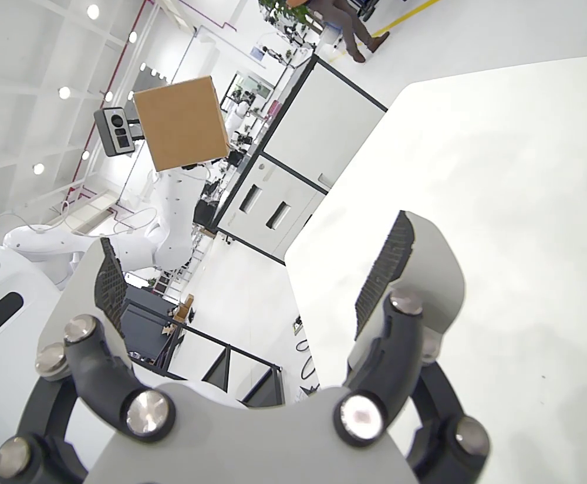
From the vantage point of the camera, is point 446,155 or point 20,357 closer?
point 20,357

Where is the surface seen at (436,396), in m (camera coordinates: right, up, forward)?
(0.040, -0.043, 0.084)

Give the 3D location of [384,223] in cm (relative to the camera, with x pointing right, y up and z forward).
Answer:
(17.0, 3.6, 55.8)

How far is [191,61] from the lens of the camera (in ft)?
16.45

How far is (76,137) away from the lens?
180.64 inches

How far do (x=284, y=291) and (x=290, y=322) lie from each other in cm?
36.5

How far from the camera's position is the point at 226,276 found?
156.29 inches

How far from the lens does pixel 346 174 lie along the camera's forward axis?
0.80m

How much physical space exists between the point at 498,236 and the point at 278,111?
2.649 ft

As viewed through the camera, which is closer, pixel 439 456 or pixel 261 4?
pixel 439 456

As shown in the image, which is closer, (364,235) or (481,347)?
(481,347)

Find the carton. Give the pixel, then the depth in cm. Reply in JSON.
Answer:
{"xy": [184, 122], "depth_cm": 28.0}

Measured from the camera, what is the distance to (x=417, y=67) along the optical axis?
2058 millimetres

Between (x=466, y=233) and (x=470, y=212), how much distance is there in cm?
3.3

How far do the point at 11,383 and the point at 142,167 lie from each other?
564.6 centimetres

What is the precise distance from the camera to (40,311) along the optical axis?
339 millimetres

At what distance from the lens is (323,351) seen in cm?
52.6

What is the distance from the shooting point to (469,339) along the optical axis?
12.93 inches
